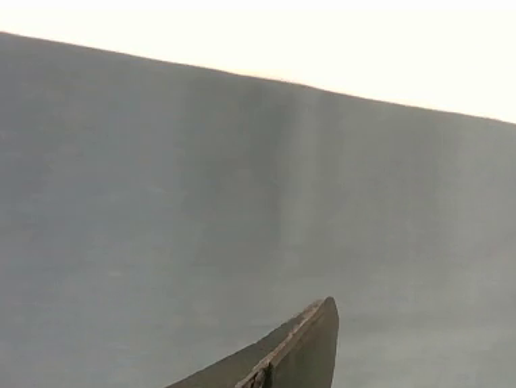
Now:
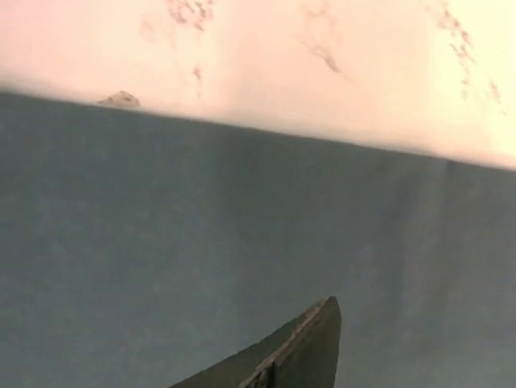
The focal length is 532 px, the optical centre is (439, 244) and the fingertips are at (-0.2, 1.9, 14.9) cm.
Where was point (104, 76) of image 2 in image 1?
out of view
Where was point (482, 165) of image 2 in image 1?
[364, 97]
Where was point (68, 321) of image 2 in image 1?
out of view
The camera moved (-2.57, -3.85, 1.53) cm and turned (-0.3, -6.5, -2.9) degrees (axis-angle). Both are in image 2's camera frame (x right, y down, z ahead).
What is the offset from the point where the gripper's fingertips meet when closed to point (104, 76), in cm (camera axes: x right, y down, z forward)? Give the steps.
Match in image 1: out of view, so can't triangulate
Depth by eye ≈ 18.0 cm
Right of the camera ≈ -11.5 cm
Down from the camera ≈ -5.8 cm
From the fingertips = (right, down, depth) - fingertips = (-11.5, -5.8, 18.0) - (-0.2, 1.9, 14.9) = (-11.3, -7.7, 3.1) cm
Would closing now pinch that exact spot? no
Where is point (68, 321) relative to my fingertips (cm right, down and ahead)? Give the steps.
Match in image 1: out of view, so can't triangulate
Depth by eye ≈ 18.2 cm
Right of the camera ≈ -12.9 cm
Down from the camera ≈ 2.7 cm
From the fingertips = (right, down, depth) - fingertips = (-12.9, 2.7, 18.2) - (-0.2, 1.9, 14.9) = (-12.7, 0.8, 3.3) cm
Would closing now pinch that exact spot? no
